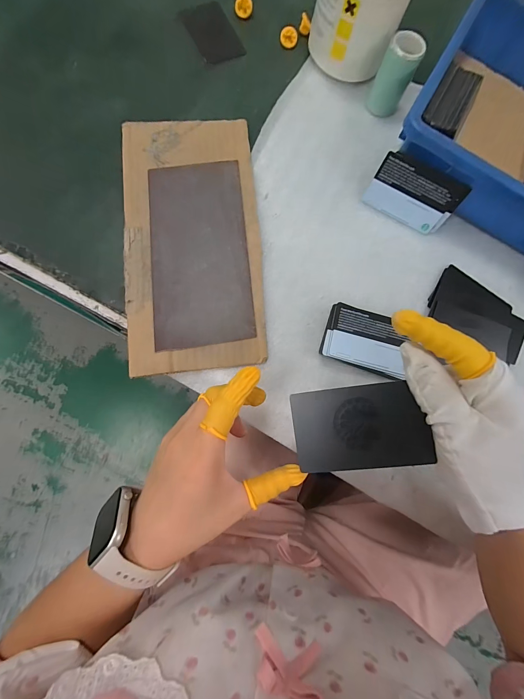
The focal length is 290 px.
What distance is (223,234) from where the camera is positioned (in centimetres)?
30.7

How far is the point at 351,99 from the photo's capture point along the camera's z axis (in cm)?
35.5

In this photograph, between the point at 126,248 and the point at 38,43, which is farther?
the point at 38,43

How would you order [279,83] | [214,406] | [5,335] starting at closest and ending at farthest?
1. [214,406]
2. [279,83]
3. [5,335]

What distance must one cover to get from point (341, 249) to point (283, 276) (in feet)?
0.25

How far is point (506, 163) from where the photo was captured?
1.164 feet

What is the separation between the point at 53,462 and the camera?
3.059 ft

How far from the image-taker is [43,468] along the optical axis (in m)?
0.92

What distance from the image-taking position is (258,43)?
36.3cm

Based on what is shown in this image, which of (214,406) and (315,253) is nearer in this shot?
(214,406)

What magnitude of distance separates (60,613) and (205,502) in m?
0.14

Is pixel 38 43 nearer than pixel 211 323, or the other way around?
pixel 211 323

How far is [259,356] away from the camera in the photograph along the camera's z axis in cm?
29.2

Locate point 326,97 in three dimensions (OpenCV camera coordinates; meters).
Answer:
(0.076, -0.297, 0.349)

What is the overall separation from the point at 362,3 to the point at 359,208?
18.8 cm

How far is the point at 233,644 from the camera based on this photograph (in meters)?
0.19

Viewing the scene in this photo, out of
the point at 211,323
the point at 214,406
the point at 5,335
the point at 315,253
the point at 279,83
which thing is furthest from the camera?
the point at 5,335

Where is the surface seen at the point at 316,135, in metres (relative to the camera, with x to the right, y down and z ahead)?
(0.062, -0.245, 0.338)

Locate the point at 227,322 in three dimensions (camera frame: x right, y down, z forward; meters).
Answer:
(-0.034, -0.027, 0.293)

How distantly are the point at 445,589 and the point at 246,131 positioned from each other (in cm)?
58.3

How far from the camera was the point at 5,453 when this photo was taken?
912 mm

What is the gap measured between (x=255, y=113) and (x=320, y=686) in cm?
51.2

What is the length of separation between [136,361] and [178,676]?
0.716 feet
